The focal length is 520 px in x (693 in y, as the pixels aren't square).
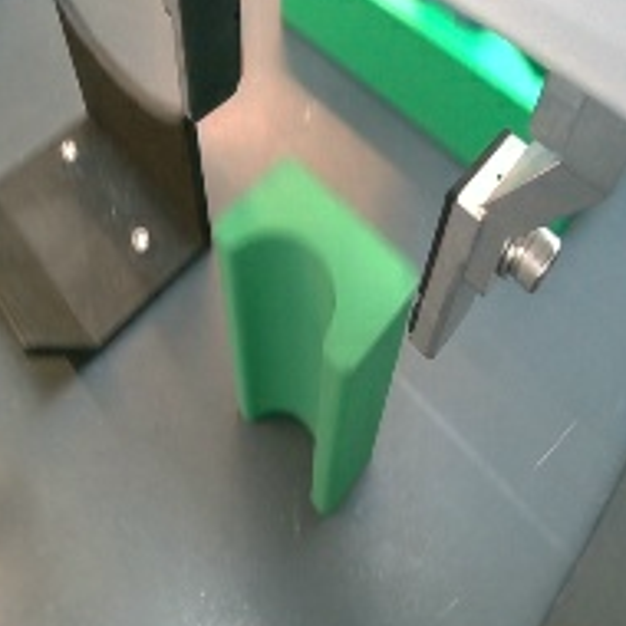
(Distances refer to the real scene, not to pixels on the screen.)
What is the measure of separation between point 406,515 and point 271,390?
0.072 meters

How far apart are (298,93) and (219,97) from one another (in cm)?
20.1

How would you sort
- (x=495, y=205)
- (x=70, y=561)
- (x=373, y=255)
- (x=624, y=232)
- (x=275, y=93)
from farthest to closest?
1. (x=275, y=93)
2. (x=624, y=232)
3. (x=70, y=561)
4. (x=373, y=255)
5. (x=495, y=205)

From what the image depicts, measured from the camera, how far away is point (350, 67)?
0.357m

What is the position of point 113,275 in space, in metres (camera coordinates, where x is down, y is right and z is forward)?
(-0.015, -0.108, 0.271)

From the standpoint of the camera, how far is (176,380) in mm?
254

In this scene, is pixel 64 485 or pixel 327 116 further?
pixel 327 116

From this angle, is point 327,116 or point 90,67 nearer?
point 90,67

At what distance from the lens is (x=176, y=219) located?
0.289 m

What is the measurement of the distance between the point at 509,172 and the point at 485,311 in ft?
0.603

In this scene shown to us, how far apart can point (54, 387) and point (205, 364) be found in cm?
7.6

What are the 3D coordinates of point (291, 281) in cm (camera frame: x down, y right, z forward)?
(-0.8, -0.8, 18.1)

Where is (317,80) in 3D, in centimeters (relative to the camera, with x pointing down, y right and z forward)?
(-12.1, 0.3, 35.7)

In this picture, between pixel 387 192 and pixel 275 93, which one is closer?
pixel 387 192

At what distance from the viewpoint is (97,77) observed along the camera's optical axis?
28.2 cm

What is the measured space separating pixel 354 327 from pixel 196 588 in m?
0.120

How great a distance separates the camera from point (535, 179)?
0.097 metres

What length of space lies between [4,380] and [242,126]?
0.182m

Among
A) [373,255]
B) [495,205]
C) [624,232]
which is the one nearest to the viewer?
[495,205]

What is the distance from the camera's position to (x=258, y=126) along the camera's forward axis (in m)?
0.335

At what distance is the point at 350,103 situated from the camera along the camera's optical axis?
0.348 metres

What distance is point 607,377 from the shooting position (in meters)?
0.266

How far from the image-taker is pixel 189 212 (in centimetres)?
27.7
